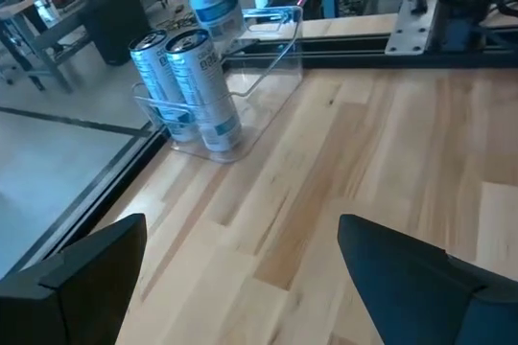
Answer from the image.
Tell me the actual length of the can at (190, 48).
It's about 158 mm long.
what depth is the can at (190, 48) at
343 mm or so.
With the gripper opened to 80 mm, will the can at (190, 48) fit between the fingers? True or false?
True
